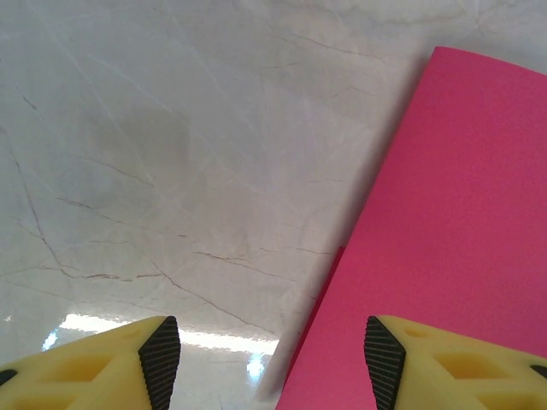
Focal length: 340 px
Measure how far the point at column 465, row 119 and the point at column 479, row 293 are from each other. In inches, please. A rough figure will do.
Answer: 3
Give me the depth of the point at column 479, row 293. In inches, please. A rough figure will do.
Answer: 7
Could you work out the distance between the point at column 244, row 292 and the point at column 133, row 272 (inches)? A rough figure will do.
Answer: 2
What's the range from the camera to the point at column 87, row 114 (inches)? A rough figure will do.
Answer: 5
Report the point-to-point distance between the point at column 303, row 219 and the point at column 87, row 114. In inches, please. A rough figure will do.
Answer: 4
